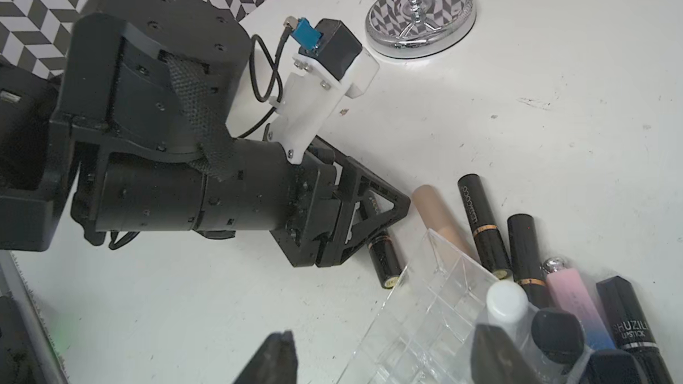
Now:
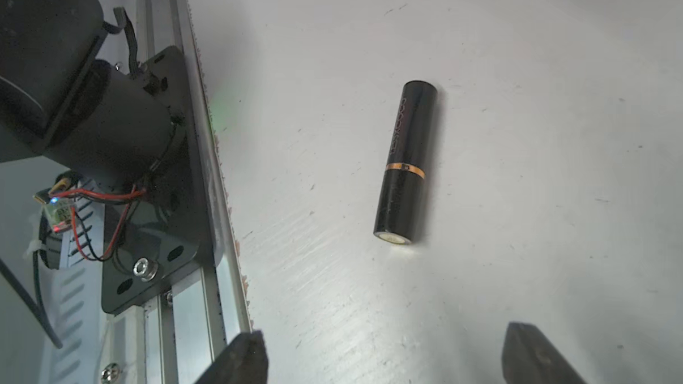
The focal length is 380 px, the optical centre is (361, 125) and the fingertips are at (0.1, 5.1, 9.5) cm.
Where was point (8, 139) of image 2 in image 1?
out of view
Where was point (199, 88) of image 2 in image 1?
[35, 323]
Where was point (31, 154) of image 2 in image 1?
out of view
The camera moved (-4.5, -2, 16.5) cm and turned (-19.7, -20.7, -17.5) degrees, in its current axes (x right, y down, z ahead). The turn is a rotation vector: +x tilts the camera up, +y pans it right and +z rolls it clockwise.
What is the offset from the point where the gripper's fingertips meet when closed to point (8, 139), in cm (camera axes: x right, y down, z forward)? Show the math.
Same point in image 1: out of view, so can't triangulate
Estimated depth ≈ 17.5 cm
Right of the camera ≈ -16.4 cm
Down from the camera ≈ 0.6 cm
Offset = (right, down, depth) - fingertips = (-16.4, 0.6, 17.5) - (0.1, 5.1, 9.5) = (-16.5, -4.5, 8.0) cm
Between the fingers? no
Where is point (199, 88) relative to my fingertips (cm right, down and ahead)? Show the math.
Same point in image 1: (35, 323)
Lens distortion: small
Corrected for the turn = (35, 323) rotated by (19.7, 20.7, 17.5) degrees = (220, 96)
Disparity in x = 220 - 199 = 21 px
Pixels from centre = 220 - 361 = -141 px
Depth = (focal length × move right - pixels from centre × move ahead) / disparity = (380 × (-4.5) - (-141) × 16.5) / 21 = (-1710 - (-2326.5)) / 21 = 616.5 / 21 = 29.4 cm
Right of the camera ≈ -12.7 cm
Down from the camera ≈ -2.7 cm
Offset = (right, down, depth) - fingertips = (-12.7, -2.7, 29.4) - (0.1, 5.1, 9.5) = (-12.8, -7.8, 19.9) cm
Between the fingers? no
